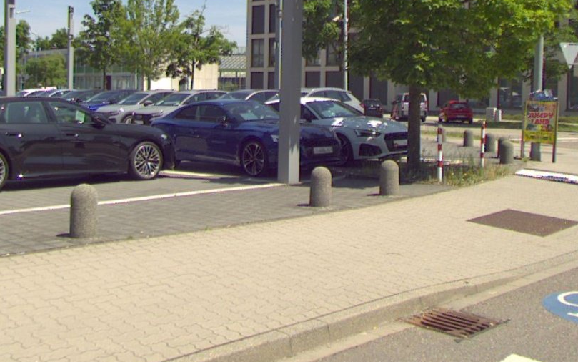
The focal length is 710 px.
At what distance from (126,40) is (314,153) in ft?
77.7

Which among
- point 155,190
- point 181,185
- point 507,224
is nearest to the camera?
point 507,224

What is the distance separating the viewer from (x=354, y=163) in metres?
14.9

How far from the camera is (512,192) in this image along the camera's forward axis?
10556 mm

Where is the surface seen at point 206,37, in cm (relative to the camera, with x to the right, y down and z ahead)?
(-487, -804, 4076)

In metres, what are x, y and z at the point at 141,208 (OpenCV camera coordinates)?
(-1.74, 0.32, 8.32)

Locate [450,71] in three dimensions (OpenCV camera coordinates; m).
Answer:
(2.75, -1.83, 12.50)

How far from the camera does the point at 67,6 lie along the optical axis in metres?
37.4

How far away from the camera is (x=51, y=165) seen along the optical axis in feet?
35.6

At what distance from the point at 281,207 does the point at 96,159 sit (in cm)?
434

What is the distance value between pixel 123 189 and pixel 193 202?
1.88 meters

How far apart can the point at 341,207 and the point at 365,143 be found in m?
5.82

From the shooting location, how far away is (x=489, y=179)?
38.2 ft

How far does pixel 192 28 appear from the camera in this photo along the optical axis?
4119 centimetres

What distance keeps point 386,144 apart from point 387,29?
245 centimetres

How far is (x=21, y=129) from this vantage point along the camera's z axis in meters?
10.5

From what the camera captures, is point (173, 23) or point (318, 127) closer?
point (318, 127)

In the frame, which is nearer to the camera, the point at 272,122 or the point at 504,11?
the point at 504,11

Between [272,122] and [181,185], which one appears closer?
[181,185]

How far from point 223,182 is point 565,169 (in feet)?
21.4

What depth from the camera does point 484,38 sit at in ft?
44.2

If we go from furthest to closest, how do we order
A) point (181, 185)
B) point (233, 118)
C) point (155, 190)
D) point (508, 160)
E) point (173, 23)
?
point (173, 23)
point (508, 160)
point (233, 118)
point (181, 185)
point (155, 190)

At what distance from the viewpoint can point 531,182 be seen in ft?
38.5
